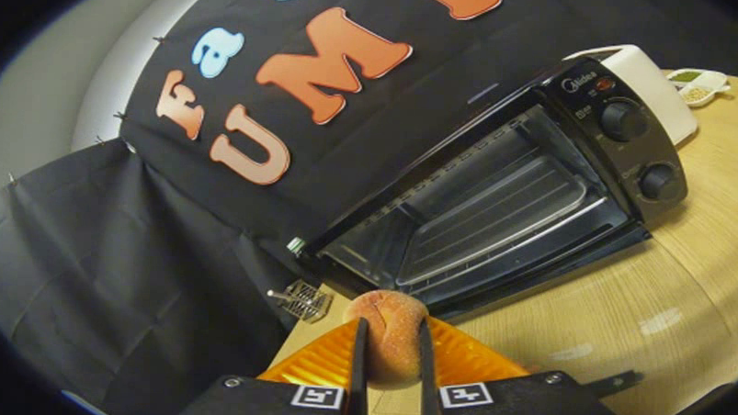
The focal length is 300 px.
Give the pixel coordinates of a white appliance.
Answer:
(656, 81)

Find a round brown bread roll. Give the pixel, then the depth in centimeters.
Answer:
(392, 347), 12.1 centimeters

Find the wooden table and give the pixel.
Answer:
[716,259]

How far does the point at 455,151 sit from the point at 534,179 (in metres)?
0.14

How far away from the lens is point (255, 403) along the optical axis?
6.4 cm

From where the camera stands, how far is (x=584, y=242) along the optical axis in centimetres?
20.9

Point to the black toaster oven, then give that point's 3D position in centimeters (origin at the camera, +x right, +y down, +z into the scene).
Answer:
(505, 196), at (16.4, -1.5, 33.2)

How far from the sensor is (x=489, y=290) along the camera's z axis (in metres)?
0.28

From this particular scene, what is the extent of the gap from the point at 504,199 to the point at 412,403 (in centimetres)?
29.5

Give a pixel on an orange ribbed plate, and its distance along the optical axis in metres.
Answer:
(472,356), 0.098 metres

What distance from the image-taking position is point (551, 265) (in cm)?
23.0

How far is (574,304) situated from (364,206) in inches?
8.94

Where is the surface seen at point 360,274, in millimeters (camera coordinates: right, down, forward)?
(-11, 90, 341)

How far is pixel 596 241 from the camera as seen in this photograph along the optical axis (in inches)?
7.95

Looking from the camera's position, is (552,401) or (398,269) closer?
(552,401)

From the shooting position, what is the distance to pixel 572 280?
0.749 feet

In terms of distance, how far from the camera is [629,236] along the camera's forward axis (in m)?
0.18

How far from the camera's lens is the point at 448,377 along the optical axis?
0.286ft

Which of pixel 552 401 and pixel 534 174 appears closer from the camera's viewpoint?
pixel 552 401

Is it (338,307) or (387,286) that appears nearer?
(387,286)

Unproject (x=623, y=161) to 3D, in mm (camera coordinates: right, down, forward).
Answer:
(201, -44, 167)

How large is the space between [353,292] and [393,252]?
97mm
